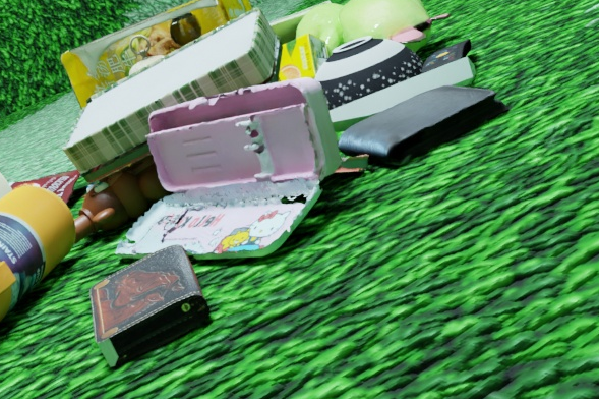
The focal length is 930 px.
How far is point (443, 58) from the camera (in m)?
0.916
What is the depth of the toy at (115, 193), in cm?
86.9
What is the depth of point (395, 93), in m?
0.818
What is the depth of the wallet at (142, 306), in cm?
60.1
